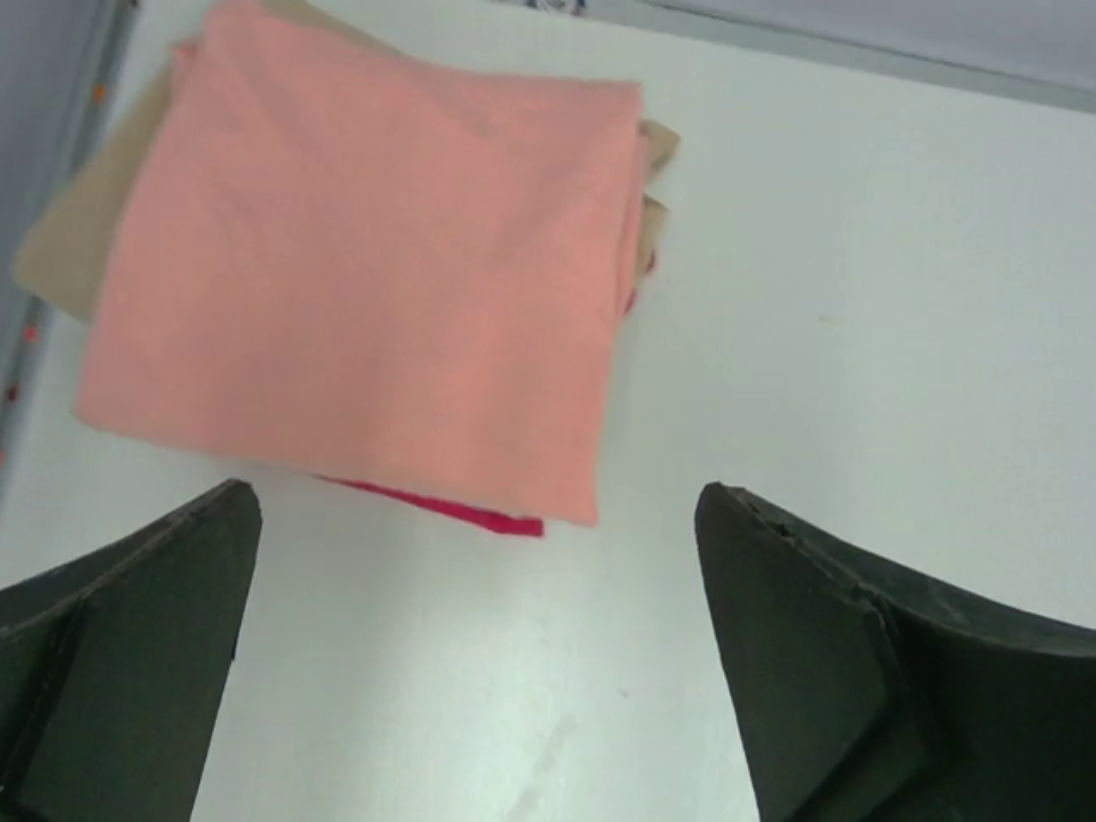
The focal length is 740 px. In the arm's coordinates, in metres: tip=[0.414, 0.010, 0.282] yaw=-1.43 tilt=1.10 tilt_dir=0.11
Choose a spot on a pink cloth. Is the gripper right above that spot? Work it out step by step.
Pink cloth: at (369, 278)
Where the gripper would land: (459, 554)
Offset right in the image ≈ -0.046 m
Offset up in the image ≈ 0.122 m
Image right, in the arm's axes = (cos(yaw), sin(yaw)) = (cos(-1.43), sin(-1.43)) = (0.140, -0.990)
Image up, in the arm's axes = (-sin(yaw), cos(yaw)) = (0.990, 0.140)
Move = offset right * image right + offset up * image up = -0.046 * (0.140, -0.990) + 0.122 * (0.990, 0.140) = (0.114, 0.063) m
Target = tip + move = (0.414, 0.010) + (0.114, 0.063) = (0.528, 0.073) m
Distance to move = sqrt(0.114^2 + 0.063^2) = 0.130 m
Lined up (within 0.02 m)? 0.130 >= 0.02, so no
